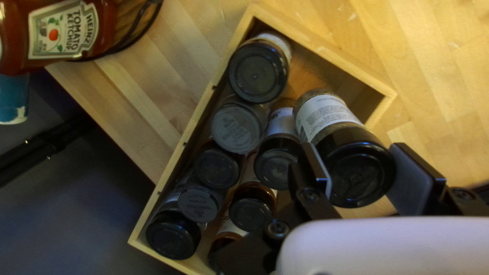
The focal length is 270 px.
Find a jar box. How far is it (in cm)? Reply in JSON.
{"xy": [323, 67], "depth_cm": 28.3}
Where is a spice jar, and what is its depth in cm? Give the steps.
Pixel: (260, 58)
Endpoints: (229, 60), (288, 71)
Apparent size = √((288 − 229)² + (71 − 60)²) = 60 px
True size ≈ 4.3 cm
Depth = focal length × true size ÷ apparent size = 270 × 4.3 ÷ 60 = 19.4 cm
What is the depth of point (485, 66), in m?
0.26
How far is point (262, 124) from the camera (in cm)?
20.8
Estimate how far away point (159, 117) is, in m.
0.36
